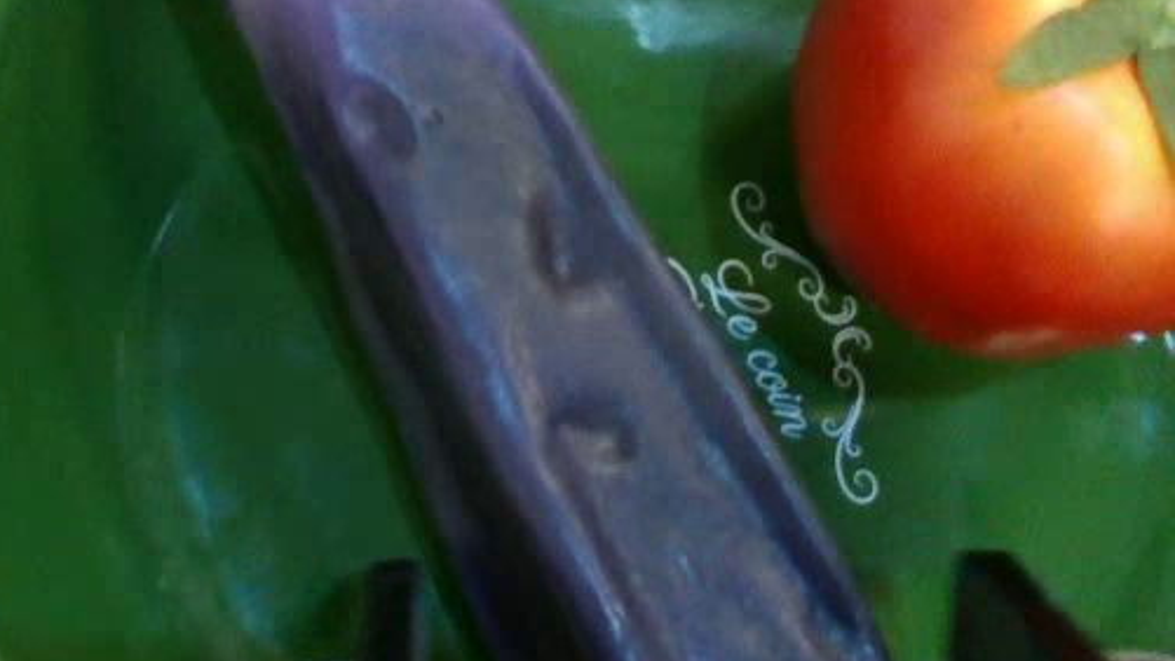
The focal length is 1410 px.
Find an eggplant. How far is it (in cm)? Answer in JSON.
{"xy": [566, 345], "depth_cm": 18.3}
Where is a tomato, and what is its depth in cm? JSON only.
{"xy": [988, 87], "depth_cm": 17.4}
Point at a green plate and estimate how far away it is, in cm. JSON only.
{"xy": [146, 394], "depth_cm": 21.0}
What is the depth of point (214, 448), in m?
0.212
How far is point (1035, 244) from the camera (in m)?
0.177
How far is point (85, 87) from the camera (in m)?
0.204
